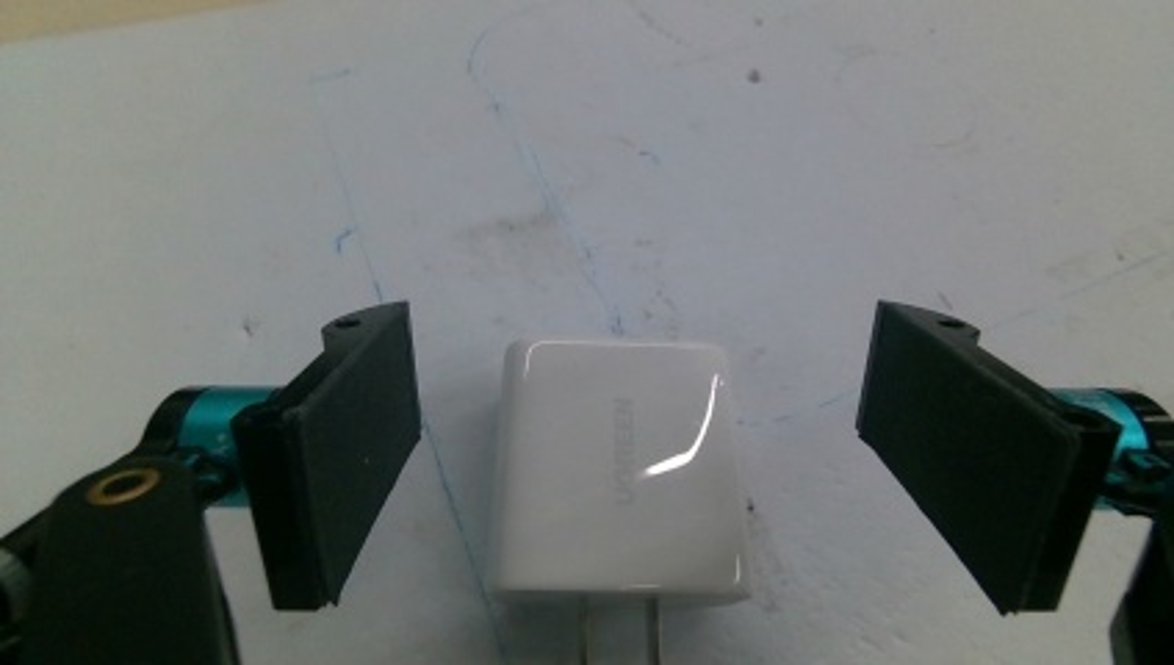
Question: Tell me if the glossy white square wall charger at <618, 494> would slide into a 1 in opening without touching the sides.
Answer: No

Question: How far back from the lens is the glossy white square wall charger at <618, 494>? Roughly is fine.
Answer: 4 in

